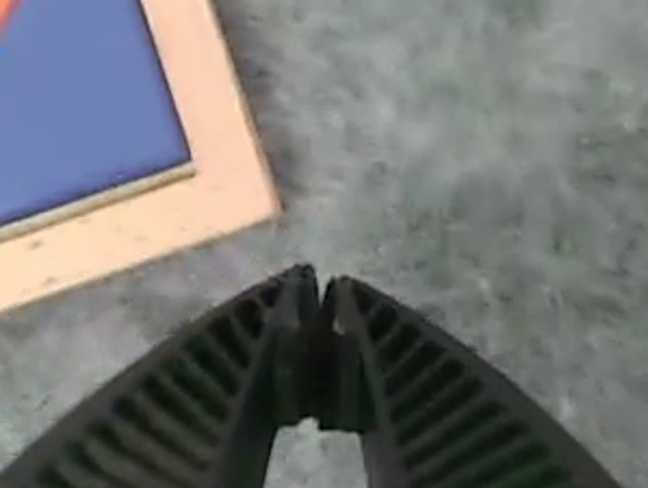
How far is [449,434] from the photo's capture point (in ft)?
0.332

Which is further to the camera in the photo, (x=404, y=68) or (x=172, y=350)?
(x=404, y=68)

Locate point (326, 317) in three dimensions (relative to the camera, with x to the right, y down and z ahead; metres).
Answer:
(0.000, 0.009, 0.126)

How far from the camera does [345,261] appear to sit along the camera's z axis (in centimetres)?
15.6

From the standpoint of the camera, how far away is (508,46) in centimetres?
15.5

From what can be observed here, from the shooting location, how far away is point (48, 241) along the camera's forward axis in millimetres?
153

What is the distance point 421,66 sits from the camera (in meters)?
0.155

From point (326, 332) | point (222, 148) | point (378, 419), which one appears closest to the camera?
point (378, 419)

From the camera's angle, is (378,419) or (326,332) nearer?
(378,419)

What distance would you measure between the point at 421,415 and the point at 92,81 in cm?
8.0

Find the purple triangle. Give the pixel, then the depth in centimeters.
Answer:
(61,111), 15.4 centimeters

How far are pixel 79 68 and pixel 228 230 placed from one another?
35 mm

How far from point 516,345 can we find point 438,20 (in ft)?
0.173

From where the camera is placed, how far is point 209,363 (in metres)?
0.112

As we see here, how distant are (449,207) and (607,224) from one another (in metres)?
0.025

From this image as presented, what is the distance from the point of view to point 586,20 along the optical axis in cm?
15.4

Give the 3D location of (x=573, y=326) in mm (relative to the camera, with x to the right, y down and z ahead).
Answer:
(39, 13, 154)

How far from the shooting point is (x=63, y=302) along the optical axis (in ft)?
0.518
